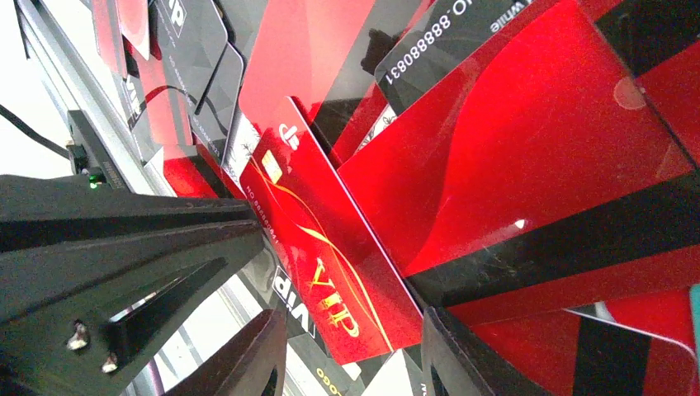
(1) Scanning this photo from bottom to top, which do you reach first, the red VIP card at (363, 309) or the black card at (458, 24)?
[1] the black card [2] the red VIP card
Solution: 2
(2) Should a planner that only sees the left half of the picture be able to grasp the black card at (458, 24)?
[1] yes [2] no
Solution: 2
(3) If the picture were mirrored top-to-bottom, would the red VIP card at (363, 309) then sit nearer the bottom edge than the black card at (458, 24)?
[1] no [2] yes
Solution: 1
